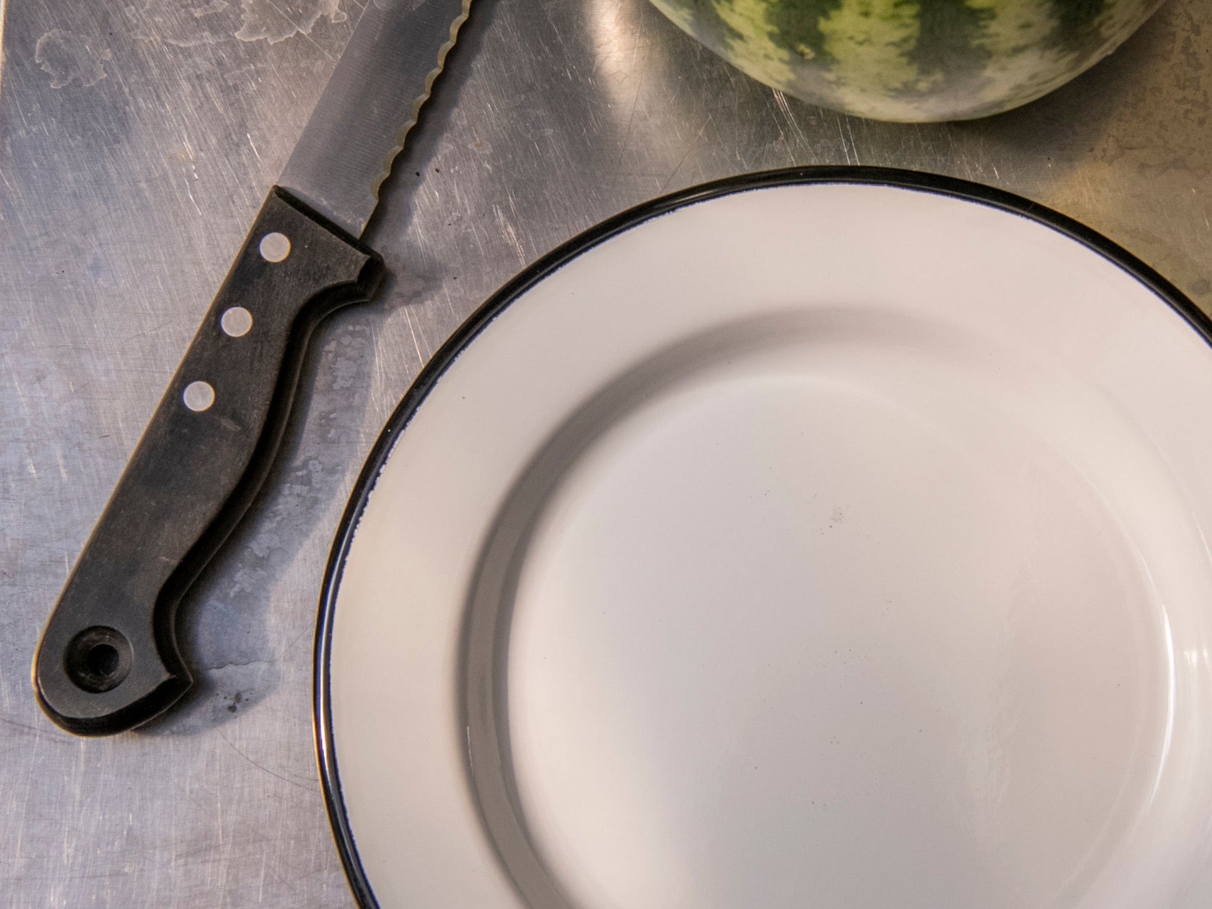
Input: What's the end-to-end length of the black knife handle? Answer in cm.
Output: 14.2
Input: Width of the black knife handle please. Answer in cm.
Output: 3.1
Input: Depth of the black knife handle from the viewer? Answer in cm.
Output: 32.7
